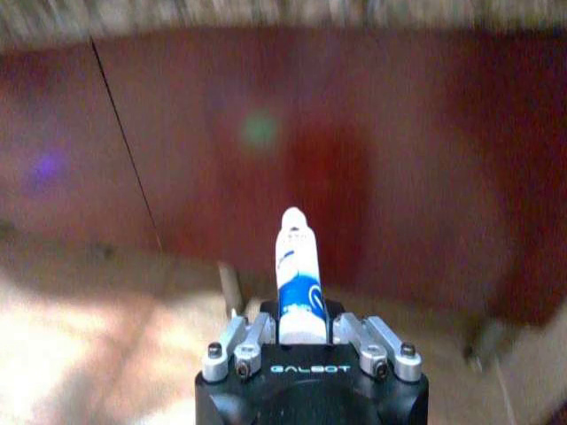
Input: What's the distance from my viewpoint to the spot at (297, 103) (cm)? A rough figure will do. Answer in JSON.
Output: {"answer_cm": 40}
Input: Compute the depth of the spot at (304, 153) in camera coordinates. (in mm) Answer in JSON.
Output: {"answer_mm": 438}
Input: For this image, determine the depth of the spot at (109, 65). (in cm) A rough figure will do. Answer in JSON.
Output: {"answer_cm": 44}
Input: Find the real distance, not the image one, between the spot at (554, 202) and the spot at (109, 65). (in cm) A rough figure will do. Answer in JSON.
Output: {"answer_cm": 66}
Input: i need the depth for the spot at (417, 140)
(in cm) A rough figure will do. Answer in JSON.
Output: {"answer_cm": 39}
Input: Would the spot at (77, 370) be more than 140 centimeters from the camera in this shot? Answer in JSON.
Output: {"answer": false}
